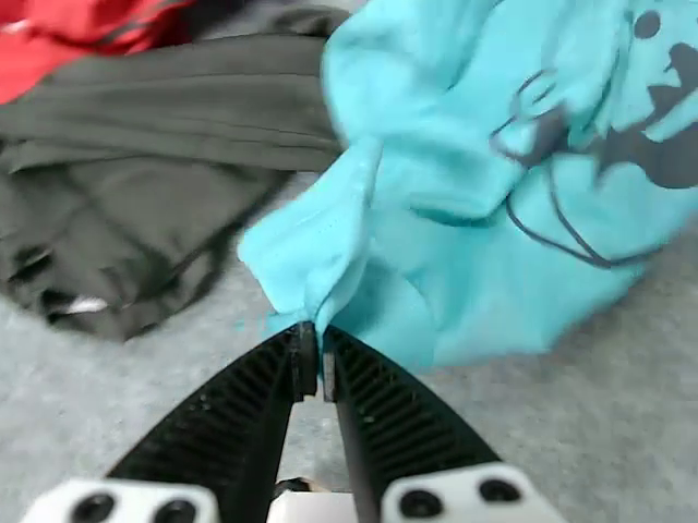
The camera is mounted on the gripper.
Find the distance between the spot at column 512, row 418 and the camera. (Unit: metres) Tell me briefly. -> 0.268 m from the camera.
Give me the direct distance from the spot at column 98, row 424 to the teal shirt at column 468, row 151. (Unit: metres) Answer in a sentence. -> It's about 0.241 m.
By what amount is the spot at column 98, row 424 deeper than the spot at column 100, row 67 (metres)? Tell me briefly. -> Something like 0.058 m.
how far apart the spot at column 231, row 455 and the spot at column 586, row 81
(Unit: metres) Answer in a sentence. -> My estimate is 0.190 m.
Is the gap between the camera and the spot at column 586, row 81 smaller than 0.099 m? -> no
